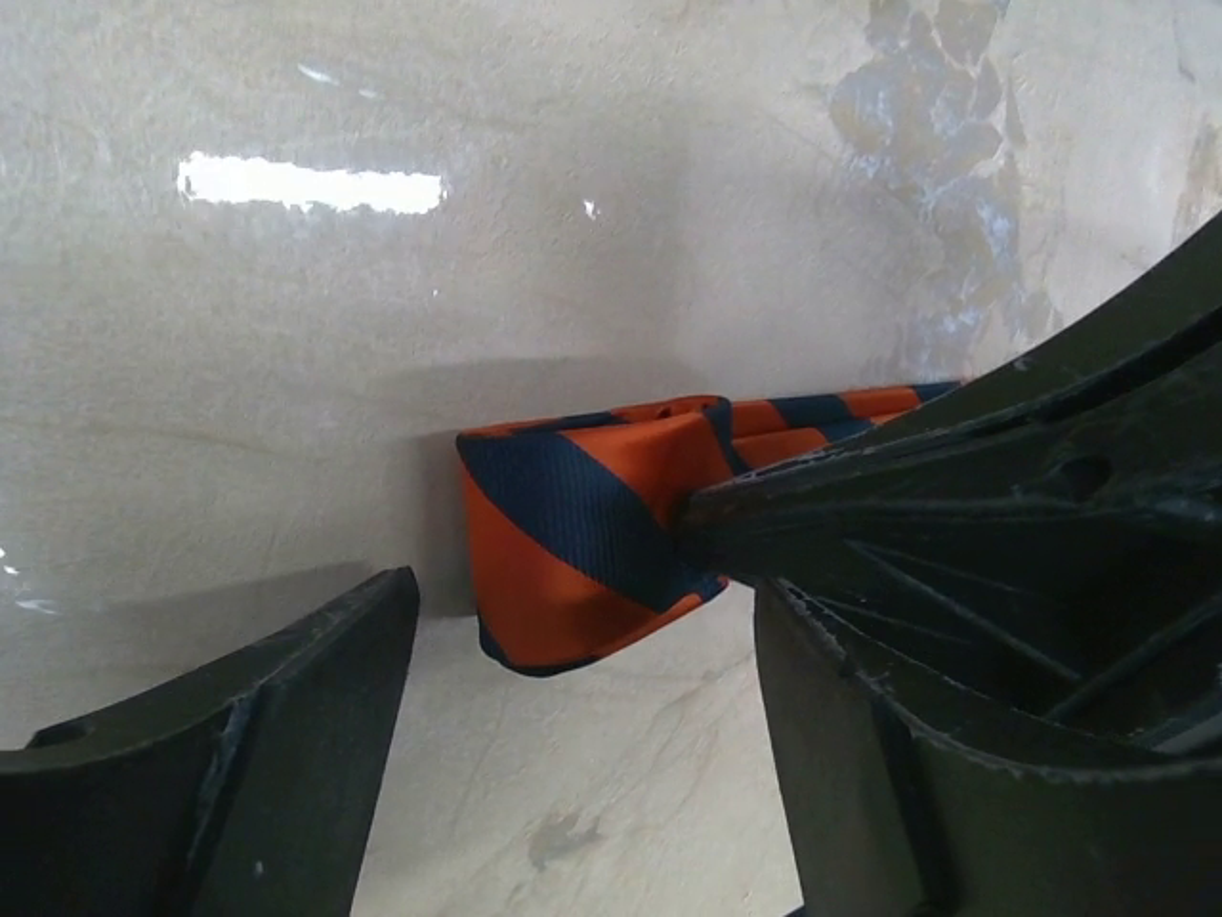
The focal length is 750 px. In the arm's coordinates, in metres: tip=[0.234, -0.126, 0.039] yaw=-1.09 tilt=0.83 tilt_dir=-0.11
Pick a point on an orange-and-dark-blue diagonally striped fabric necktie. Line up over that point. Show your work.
Orange-and-dark-blue diagonally striped fabric necktie: pixel (575, 497)
Going straight down, the gripper lands at: (582, 587)
Error right in the image ≈ -0.002 m
Error up in the image ≈ 0.019 m
Image right, in the arm's axes = (cos(yaw), sin(yaw)) = (cos(-1.09), sin(-1.09)) = (0.462, -0.887)
Image up, in the arm's axes = (-sin(yaw), cos(yaw)) = (0.887, 0.462)
Move = error right · image right + error up · image up = -0.002 · (0.462, -0.887) + 0.019 · (0.887, 0.462) = (0.016, 0.011) m
Goal = tip + move = (0.234, -0.126) + (0.016, 0.011) = (0.250, -0.115) m
Distance to move = √(0.016² + 0.011²) = 0.019 m
Lined up before moving (within 0.02 m)? 0.019 < 0.02, so yes
